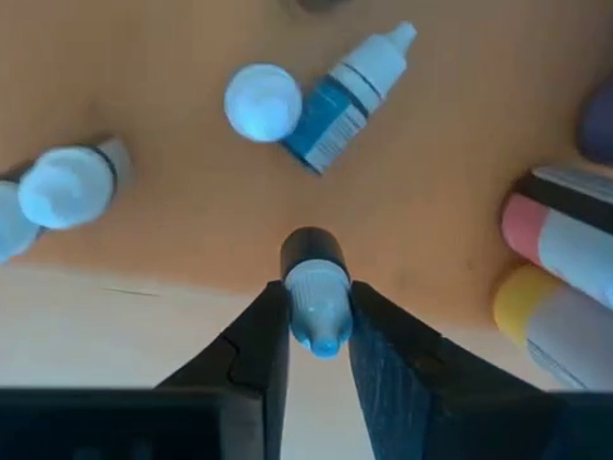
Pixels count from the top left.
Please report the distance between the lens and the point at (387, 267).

157 mm.

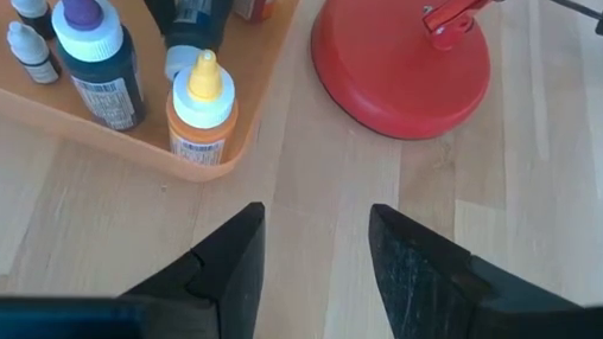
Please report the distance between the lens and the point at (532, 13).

392 mm.

